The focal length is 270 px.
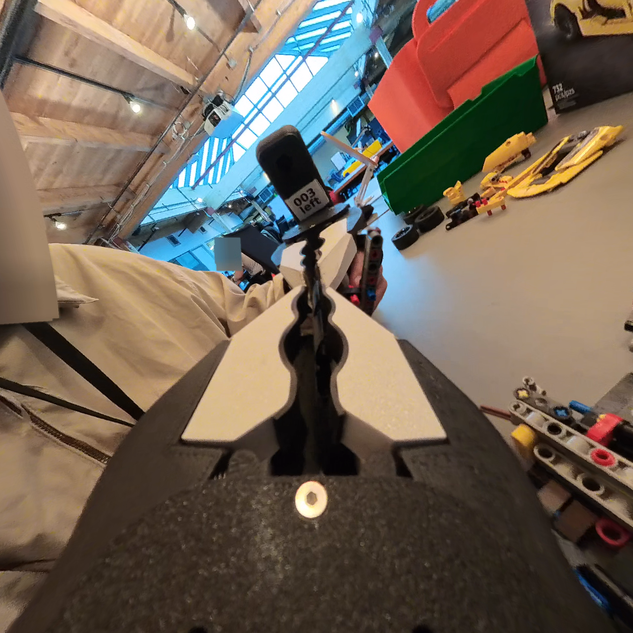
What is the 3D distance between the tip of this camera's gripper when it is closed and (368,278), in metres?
0.035

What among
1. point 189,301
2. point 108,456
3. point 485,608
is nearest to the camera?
point 485,608

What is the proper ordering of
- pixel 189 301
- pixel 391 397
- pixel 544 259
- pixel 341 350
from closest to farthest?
pixel 391 397, pixel 341 350, pixel 544 259, pixel 189 301

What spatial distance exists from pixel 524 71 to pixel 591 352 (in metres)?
0.561

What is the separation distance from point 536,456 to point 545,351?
8.1cm

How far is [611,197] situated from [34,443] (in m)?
0.548

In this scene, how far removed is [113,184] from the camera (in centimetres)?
462.9

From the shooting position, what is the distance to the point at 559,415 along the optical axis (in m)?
0.115

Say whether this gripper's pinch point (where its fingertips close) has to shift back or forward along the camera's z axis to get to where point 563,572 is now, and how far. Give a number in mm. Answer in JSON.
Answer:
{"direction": "back", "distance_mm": 108}

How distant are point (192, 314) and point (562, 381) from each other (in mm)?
398

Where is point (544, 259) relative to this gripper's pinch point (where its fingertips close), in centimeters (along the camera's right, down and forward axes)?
(19.8, -3.4, 7.8)

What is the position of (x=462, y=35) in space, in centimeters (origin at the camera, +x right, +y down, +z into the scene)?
(31.0, -59.6, 56.3)

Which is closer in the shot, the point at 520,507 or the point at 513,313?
the point at 520,507

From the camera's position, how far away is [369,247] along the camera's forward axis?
152 millimetres

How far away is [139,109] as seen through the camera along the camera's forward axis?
3713mm

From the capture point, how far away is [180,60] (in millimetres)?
3629

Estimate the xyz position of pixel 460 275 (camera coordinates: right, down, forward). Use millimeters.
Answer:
(159, -46, 295)

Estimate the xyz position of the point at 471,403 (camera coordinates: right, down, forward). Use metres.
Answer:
(0.042, 0.024, 0.072)

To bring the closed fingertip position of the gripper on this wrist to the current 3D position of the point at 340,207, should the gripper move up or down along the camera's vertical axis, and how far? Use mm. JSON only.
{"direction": "up", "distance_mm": 89}

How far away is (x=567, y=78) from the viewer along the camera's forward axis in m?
0.401

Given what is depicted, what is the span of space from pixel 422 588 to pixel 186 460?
0.050 m

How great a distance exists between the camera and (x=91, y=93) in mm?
3138

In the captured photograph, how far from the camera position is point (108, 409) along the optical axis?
27.3 centimetres

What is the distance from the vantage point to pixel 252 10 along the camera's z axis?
3.392 metres

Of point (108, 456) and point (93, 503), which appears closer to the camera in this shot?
point (93, 503)

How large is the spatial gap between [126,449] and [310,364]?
26.9cm

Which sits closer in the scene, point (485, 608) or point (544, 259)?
point (485, 608)
